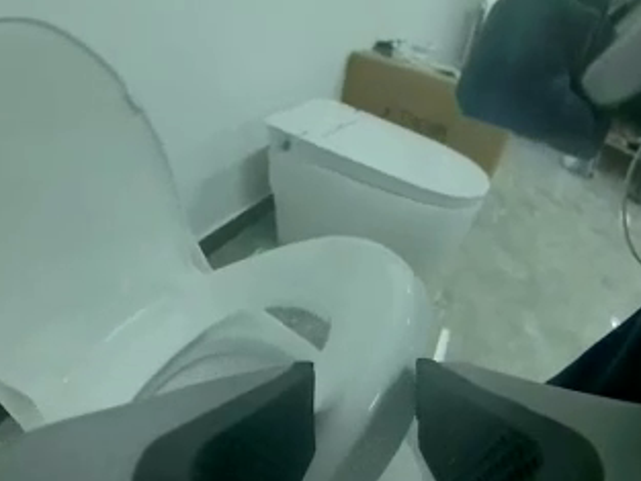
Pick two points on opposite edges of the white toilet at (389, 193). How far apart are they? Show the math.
Actual size: about 62.8 cm
Opposite edges: (271, 161), (474, 217)
Size in the image = sqrt((474 - 271)^2 + (217 - 161)^2) = 211 px
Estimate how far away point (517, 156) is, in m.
2.661
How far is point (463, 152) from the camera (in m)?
1.359
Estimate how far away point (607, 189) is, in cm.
257.0
